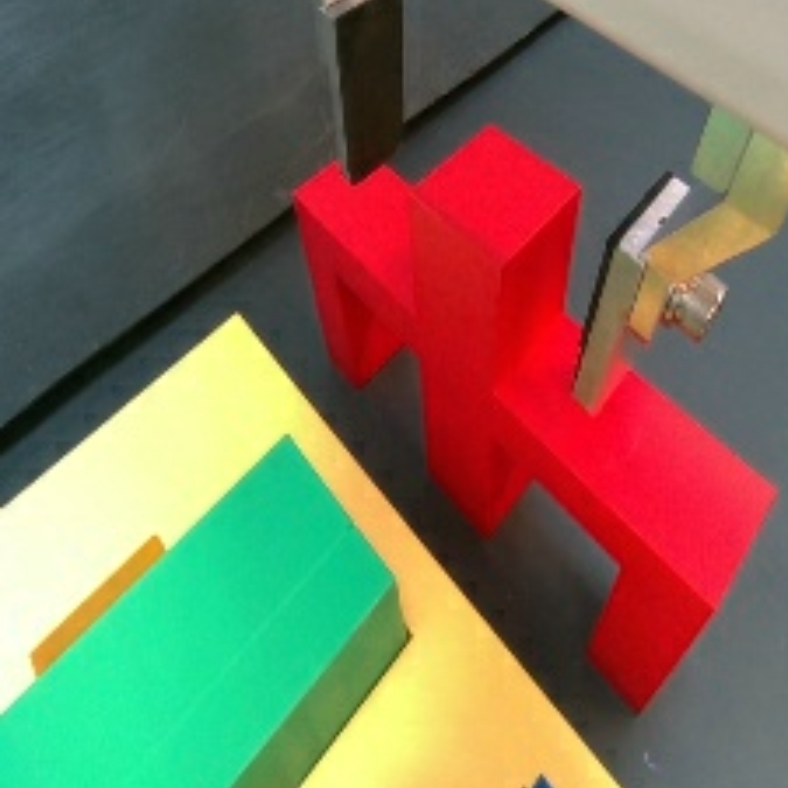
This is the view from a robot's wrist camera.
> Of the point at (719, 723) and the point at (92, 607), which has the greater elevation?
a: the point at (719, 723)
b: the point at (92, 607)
b
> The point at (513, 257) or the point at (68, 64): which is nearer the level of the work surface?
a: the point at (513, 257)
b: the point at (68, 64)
b
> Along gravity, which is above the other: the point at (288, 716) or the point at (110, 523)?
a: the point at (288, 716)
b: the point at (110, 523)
a
